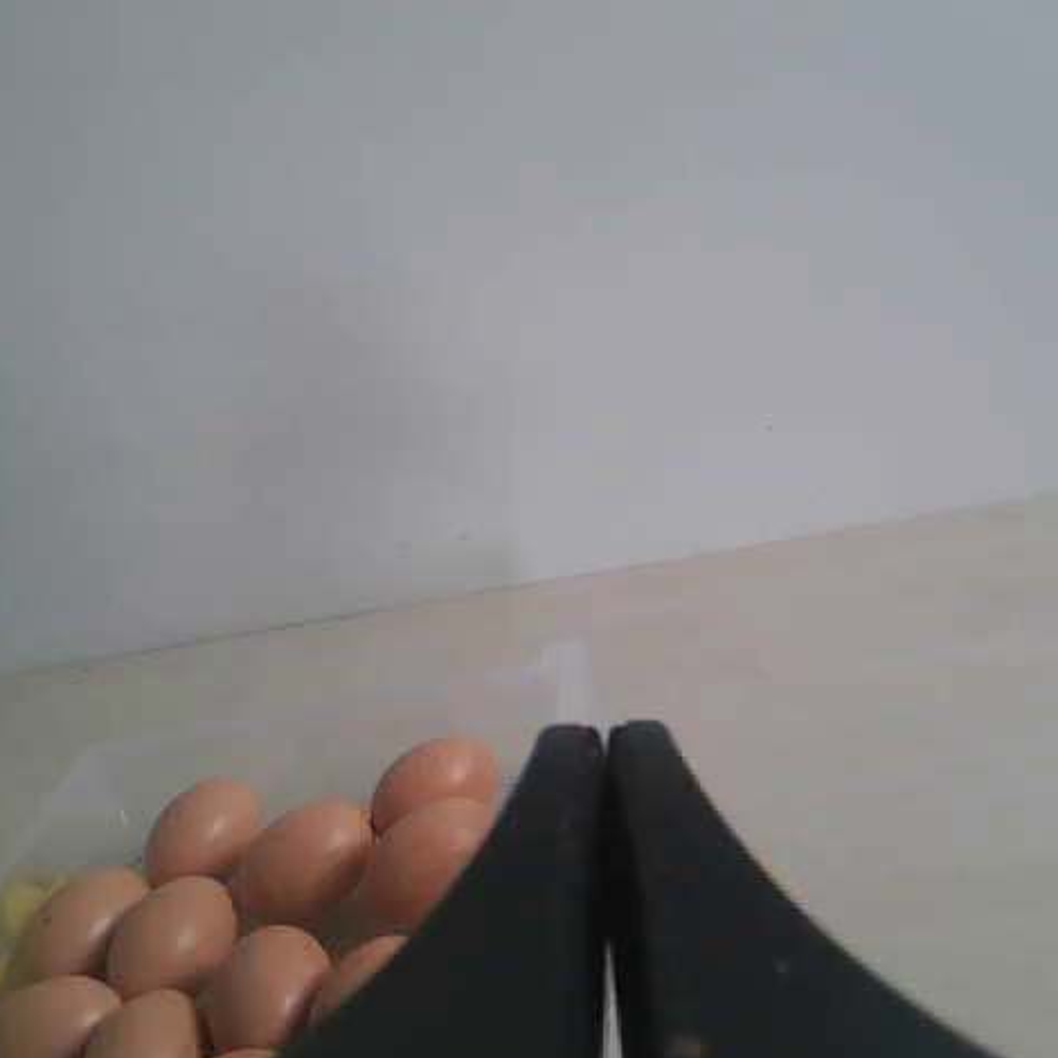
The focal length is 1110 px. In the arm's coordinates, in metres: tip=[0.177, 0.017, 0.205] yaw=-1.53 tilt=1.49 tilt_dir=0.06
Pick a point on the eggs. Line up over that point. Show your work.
Eggs: at (302, 854)
Spot straight below the gripper: below the picture
Offset right in the picture: about -0.149 m
Offset up in the picture: about 0.244 m
Picture right, in the arm's axes = (cos(yaw), sin(yaw)) = (cos(-1.53), sin(-1.53)) = (0.041, -0.999)
Picture up, in the arm's axes = (-sin(yaw), cos(yaw)) = (0.999, 0.041)
Move = offset right * picture right + offset up * picture up = -0.149 * (0.041, -0.999) + 0.244 * (0.999, 0.041) = (0.238, 0.159) m
Target = tip + move = (0.177, 0.017) + (0.238, 0.159) = (0.415, 0.176) m
Distance to move = sqrt(0.238^2 + 0.159^2) = 0.286 m
Lined up already (within 0.02 m)? 0.286 >= 0.02, so no
